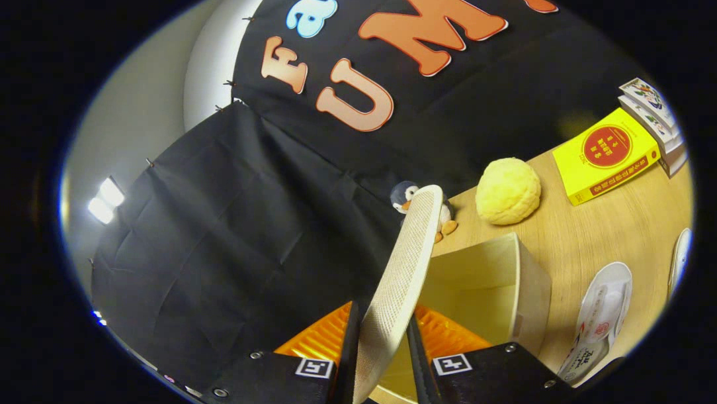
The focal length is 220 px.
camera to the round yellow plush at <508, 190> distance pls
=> 36.5 cm
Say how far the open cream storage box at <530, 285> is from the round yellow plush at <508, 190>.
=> 25.5 cm
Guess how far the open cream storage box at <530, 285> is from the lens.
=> 17.9 cm
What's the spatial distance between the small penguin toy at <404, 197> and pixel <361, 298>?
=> 71.7 cm
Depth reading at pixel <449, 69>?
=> 48.0 cm
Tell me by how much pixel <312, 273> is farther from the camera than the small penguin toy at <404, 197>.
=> 36.4 cm
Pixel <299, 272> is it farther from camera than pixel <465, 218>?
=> Yes
